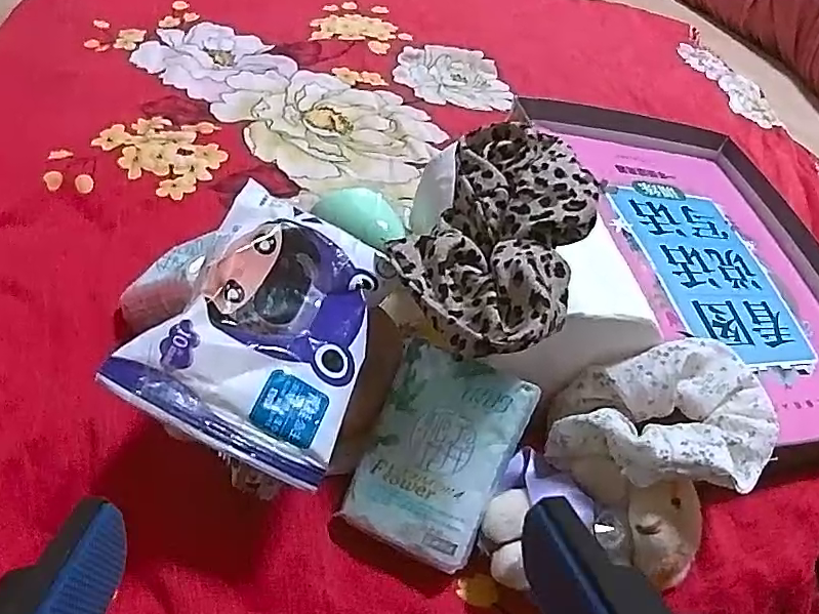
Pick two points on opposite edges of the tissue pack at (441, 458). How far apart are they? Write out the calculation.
Physical size ≈ 5.1 cm
Edge pixels: (374, 430), (499, 482)
Size in pixels = sqrt((499 - 374)^2 + (482 - 430)^2) = 135 px
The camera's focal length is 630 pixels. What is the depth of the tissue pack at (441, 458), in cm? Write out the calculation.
Distance from the camera = focal length * physical size / size in pixels = 630 * 5.1 / 135 = 23.8 cm
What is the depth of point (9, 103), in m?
0.424
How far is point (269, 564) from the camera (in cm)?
22.6
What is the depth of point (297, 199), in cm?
36.8
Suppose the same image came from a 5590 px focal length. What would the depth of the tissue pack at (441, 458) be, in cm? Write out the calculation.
Distance from the camera = focal length * physical size / size in pixels = 5590 * 5.1 / 135 = 211.2 cm
